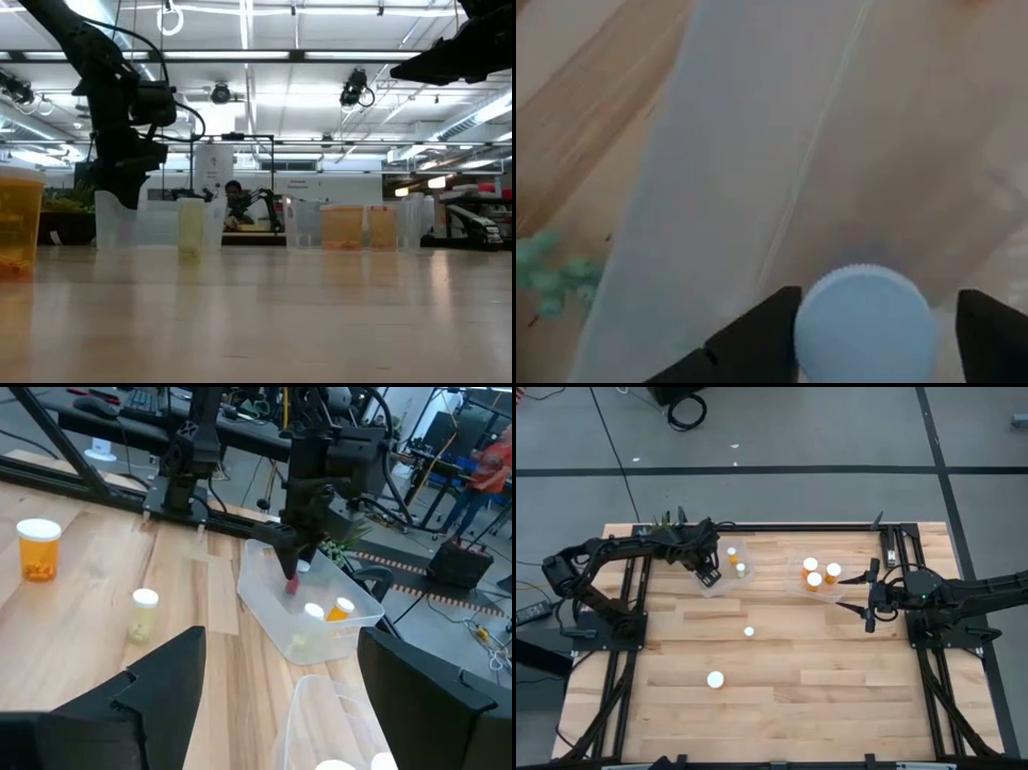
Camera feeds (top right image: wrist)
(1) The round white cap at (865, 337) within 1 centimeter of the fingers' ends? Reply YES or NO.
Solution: NO
